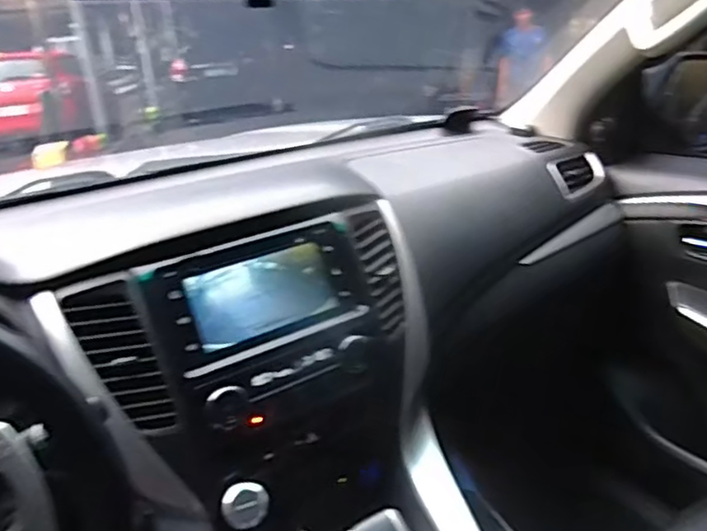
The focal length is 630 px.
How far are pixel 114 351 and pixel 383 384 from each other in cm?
29.5

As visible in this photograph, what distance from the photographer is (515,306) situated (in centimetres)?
102.7

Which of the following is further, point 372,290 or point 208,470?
point 372,290

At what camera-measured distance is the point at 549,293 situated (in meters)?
1.043

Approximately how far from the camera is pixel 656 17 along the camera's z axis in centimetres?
82.3

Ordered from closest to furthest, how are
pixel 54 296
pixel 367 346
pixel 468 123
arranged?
pixel 54 296, pixel 367 346, pixel 468 123

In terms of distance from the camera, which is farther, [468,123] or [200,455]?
[468,123]

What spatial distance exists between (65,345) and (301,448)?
0.257 metres

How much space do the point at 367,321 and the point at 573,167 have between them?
0.528 meters

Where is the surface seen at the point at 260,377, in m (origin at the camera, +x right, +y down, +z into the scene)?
(-0.094, 0.115, 0.684)

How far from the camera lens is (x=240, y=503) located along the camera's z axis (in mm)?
649

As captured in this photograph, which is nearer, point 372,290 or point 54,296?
point 54,296

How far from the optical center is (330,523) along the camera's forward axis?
71.7 centimetres

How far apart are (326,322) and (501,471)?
0.506m

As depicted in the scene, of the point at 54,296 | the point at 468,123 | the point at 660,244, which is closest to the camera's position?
the point at 54,296

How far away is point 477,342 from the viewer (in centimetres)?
102.2

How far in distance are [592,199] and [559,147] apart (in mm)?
114

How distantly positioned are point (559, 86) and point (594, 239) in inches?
10.99

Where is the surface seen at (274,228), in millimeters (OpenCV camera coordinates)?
(-87, -45, 736)

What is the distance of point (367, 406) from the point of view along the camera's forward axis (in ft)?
2.441

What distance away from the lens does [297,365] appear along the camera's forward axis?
2.299ft

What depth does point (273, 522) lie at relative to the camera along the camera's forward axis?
689 millimetres

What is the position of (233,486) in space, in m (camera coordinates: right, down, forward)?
(-0.115, 0.217, 0.659)
